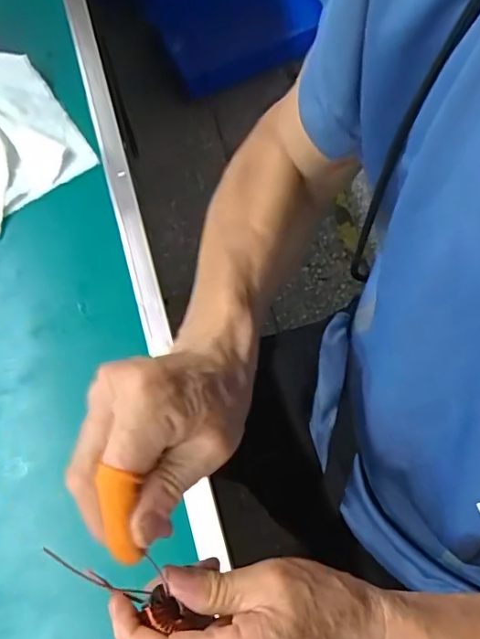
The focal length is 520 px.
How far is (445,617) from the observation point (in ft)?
0.838

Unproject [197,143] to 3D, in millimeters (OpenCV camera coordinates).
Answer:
(-104, -380, 1486)

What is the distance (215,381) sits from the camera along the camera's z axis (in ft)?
0.824

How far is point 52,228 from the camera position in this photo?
464 mm

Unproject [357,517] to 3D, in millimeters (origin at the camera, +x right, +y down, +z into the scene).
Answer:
(111, 192, 452)

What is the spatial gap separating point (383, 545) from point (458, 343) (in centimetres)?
27.0

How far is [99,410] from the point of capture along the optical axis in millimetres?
231

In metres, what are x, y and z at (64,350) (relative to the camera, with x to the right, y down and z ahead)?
(-0.133, 0.034, 0.405)

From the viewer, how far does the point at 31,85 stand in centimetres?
51.8

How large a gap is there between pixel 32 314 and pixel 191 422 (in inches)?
9.14

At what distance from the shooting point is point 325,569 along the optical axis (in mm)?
248

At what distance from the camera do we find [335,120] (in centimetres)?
32.1

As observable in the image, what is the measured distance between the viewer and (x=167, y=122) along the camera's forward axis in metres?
1.449

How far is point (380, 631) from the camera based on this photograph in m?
0.234
